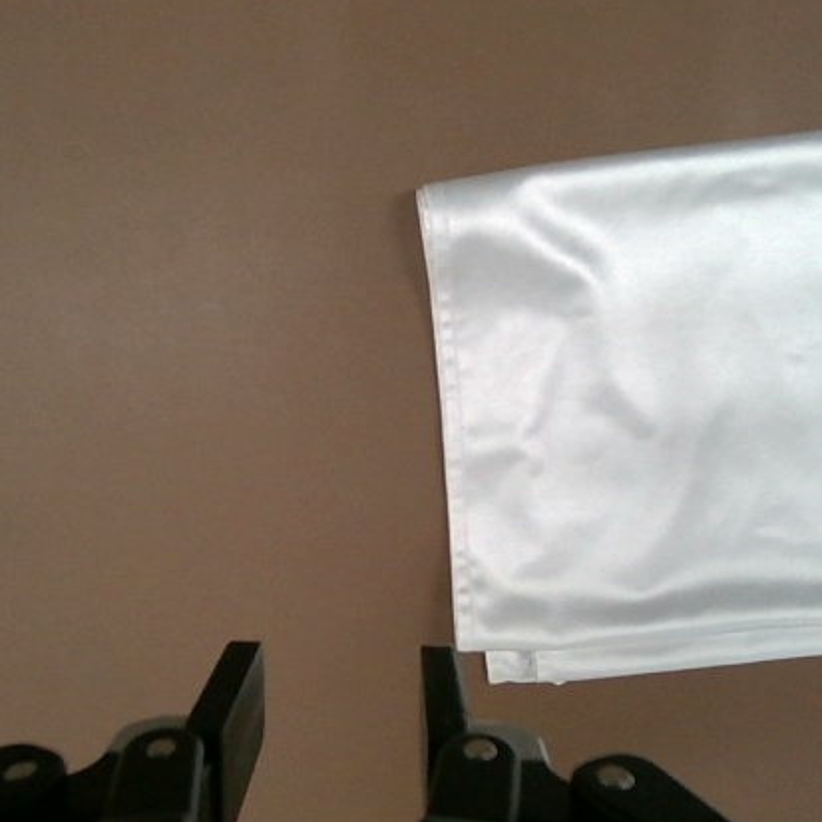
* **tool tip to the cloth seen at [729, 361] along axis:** 14.2 in
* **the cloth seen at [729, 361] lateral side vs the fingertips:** right
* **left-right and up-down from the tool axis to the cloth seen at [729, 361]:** right: 9.4 in and up: 2.7 in
